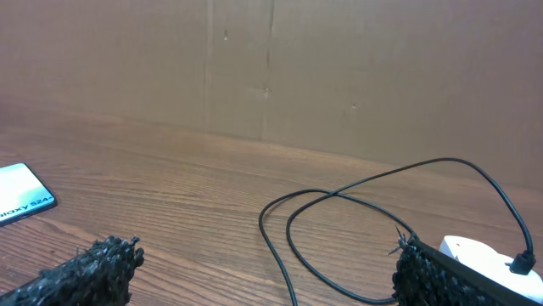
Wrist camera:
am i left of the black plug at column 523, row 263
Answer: yes
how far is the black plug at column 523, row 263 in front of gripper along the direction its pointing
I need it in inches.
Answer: 5.0 in
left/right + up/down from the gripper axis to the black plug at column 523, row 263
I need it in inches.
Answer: right: 9.7 in and down: 5.5 in
